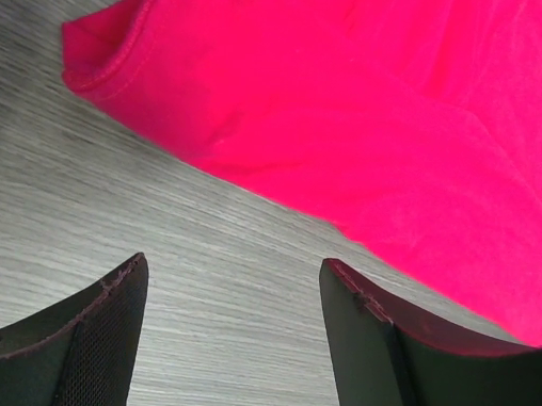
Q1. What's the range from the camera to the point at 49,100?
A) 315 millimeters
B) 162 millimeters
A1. B

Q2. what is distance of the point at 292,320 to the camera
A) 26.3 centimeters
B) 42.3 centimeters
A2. A

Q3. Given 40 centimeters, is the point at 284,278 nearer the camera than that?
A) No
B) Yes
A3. B

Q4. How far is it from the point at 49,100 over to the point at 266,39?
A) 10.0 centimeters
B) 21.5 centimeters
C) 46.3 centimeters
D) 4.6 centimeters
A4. A

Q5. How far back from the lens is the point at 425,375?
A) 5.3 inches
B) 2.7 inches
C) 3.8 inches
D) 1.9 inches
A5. B

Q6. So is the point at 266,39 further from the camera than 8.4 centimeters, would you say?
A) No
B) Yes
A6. B

